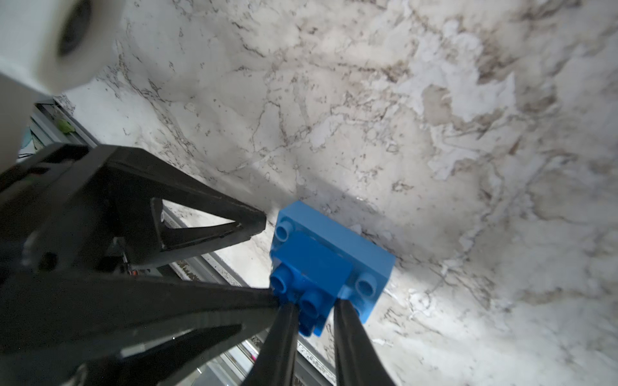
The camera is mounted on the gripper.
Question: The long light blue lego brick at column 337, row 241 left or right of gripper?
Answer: right

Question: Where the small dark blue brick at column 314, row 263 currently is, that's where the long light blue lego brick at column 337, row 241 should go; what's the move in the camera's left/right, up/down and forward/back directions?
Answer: left by 0.4 inches, then down by 0.3 inches, then back by 0.4 inches

